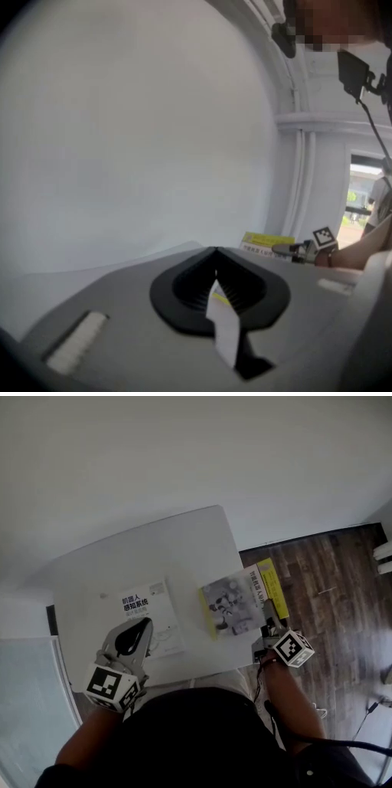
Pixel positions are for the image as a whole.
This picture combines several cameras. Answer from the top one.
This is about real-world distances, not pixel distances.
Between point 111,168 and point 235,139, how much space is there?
2.245ft

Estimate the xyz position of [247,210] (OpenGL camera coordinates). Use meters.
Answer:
(0.459, -0.136, -0.959)

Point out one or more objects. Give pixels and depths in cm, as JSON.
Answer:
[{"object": "yellow book", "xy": [262, 241], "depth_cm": 35.2}]

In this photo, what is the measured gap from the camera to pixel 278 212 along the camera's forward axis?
4.972 feet

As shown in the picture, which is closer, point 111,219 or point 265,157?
point 111,219

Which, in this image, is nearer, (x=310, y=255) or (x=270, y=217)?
(x=310, y=255)

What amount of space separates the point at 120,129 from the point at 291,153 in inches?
76.95

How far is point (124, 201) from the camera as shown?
373mm

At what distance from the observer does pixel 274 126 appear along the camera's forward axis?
3.668ft

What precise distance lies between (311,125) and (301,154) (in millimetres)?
408

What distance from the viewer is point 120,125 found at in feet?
1.016

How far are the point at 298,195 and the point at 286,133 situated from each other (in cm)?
97.5

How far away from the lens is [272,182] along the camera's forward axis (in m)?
1.324

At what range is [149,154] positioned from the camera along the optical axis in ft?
1.294

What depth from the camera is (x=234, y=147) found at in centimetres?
67.6

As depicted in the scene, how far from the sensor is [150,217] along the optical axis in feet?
1.459

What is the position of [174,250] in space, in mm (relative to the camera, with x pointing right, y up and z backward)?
(-109, -261, -526)

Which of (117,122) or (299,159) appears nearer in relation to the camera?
(117,122)
